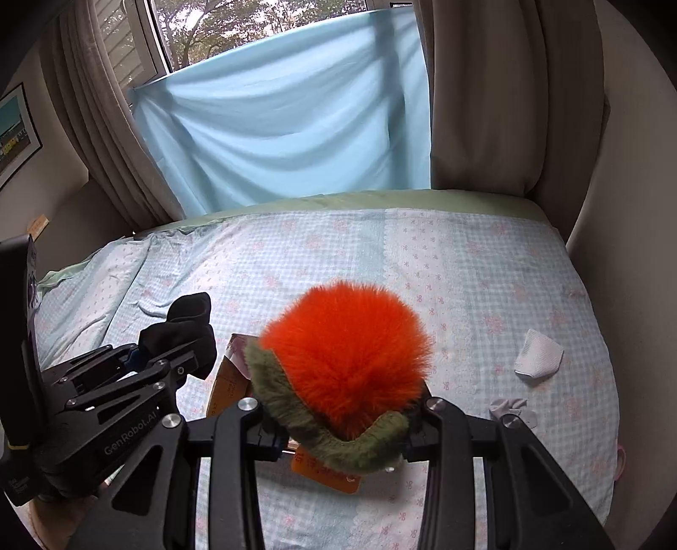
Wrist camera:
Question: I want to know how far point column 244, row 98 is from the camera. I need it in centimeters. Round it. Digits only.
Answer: 74

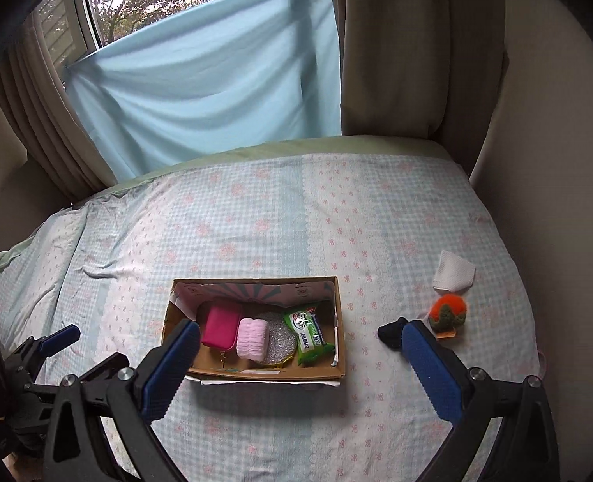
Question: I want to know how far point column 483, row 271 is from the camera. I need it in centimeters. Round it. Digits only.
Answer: 43

